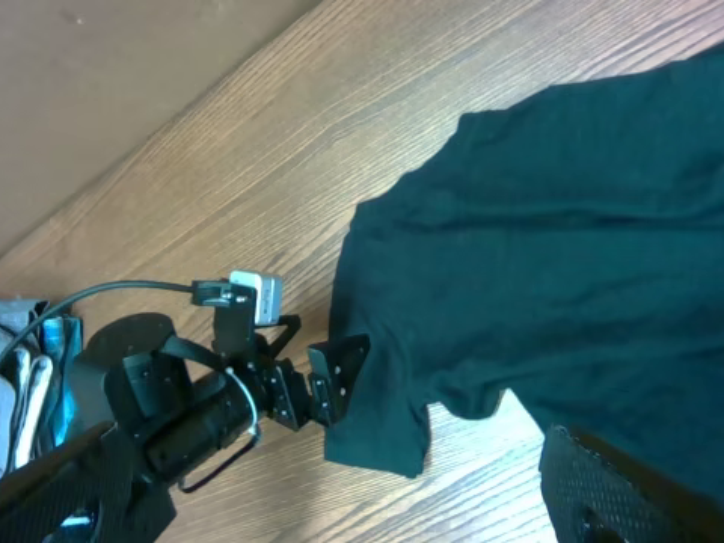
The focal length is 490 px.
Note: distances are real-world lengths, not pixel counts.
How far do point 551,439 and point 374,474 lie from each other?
0.441 m

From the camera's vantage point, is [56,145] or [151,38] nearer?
[151,38]

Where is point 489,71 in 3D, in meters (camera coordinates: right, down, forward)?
(0.127, -0.200, 0.494)

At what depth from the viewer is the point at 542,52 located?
0.476m

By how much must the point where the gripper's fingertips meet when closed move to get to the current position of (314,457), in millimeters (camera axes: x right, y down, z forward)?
(-46, 166, 431)

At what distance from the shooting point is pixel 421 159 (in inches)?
20.19

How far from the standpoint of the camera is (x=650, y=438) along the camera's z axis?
0.396 metres

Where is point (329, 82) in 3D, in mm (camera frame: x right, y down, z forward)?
(-38, -221, 567)

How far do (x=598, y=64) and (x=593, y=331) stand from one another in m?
0.243

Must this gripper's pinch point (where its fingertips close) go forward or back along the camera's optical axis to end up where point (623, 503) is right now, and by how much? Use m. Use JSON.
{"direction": "back", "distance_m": 0.024}

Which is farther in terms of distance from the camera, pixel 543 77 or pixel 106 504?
pixel 543 77

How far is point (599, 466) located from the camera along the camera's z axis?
3.04 inches

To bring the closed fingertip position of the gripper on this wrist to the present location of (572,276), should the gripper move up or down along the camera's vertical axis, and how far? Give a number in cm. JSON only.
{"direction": "up", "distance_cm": 3.0}

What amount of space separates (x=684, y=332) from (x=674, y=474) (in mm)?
109

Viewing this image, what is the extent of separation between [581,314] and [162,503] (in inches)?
14.09

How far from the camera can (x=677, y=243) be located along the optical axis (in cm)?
40.1

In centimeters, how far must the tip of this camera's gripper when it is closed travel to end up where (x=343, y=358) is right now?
31.8

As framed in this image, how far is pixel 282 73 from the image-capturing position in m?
0.594

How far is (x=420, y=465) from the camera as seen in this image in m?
0.478

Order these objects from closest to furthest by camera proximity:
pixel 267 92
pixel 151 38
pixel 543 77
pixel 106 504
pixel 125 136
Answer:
1. pixel 106 504
2. pixel 543 77
3. pixel 151 38
4. pixel 267 92
5. pixel 125 136

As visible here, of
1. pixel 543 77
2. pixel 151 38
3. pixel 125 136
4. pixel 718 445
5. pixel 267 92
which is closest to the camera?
pixel 718 445

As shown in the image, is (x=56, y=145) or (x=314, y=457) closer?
(x=314, y=457)

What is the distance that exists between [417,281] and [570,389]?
0.552ft

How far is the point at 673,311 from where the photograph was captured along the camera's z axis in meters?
0.398

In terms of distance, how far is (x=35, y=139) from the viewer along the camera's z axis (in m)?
0.578

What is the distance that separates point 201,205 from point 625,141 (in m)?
0.477

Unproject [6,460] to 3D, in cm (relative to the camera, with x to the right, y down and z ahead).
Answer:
(-45.2, 24.1, 59.3)
